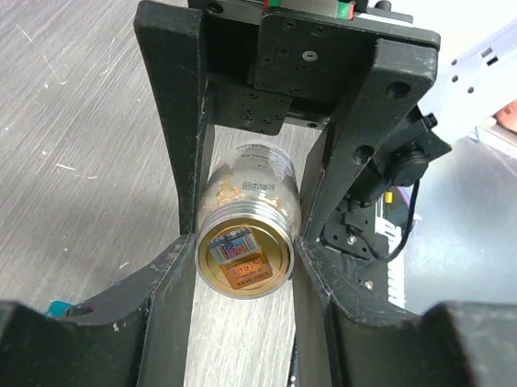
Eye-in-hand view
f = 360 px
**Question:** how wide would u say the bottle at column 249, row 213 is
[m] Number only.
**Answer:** 0.045

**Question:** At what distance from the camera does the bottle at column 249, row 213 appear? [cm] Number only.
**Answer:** 13.8

